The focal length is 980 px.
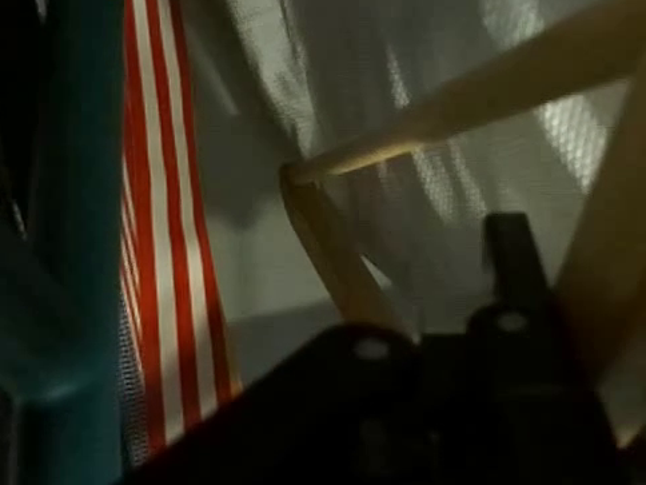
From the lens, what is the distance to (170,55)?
42.0 centimetres

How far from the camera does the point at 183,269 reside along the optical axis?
1.348ft

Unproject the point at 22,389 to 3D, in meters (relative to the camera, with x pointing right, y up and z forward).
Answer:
(-0.049, -0.024, 0.168)

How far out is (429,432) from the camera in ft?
0.403

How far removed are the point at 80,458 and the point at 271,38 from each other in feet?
0.998

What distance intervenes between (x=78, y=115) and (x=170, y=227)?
0.201 metres

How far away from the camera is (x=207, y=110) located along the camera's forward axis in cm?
45.8

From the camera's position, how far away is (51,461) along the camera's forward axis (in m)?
0.173

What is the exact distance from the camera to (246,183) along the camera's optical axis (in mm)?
453

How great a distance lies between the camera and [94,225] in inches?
7.64

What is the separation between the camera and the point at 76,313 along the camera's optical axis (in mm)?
175

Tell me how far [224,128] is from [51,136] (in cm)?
25.8

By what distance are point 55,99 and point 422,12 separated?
4.61 inches

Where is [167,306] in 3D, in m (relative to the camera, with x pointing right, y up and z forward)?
(-0.062, -0.025, 0.401)

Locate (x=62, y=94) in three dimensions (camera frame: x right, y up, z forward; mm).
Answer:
(-55, 32, 209)

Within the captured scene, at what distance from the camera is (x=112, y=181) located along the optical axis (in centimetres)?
20.8
